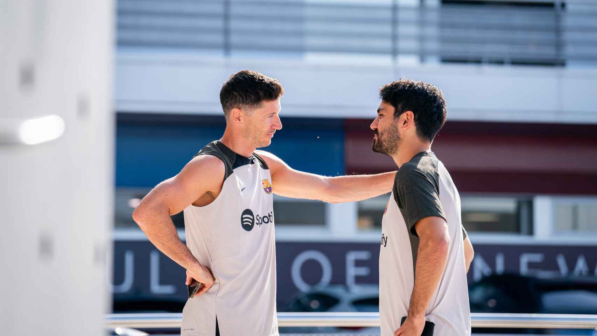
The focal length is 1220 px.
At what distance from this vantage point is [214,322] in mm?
4863

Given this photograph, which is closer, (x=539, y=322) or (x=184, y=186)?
(x=184, y=186)

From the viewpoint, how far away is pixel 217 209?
16.1 ft

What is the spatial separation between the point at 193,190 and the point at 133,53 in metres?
14.9

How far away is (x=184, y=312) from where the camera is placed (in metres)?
5.09

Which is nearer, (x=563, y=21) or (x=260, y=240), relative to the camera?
(x=260, y=240)

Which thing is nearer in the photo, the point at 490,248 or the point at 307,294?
the point at 307,294

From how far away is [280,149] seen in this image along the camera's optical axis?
19266 millimetres

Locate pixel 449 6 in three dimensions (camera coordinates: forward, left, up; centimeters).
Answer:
(2122, -263, 281)

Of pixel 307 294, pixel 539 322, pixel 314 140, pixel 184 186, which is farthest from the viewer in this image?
pixel 314 140

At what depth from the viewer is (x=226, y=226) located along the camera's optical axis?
16.1 ft

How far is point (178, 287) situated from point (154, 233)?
14638 millimetres

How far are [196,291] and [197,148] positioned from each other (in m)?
14.4

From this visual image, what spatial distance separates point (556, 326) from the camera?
5.83 meters

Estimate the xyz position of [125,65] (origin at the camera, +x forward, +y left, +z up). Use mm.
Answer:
(18969, 2699, 1591)

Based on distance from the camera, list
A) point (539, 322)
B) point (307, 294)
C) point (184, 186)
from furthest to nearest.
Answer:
point (307, 294), point (539, 322), point (184, 186)

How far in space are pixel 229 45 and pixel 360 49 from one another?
218cm

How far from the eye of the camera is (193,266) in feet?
15.6

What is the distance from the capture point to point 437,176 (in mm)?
4570

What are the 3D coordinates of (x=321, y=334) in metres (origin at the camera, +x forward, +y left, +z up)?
(6.37, -0.12, -0.87)

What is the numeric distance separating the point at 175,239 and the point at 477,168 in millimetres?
15654

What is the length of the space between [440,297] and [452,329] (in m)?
0.13

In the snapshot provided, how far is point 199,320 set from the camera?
493 centimetres
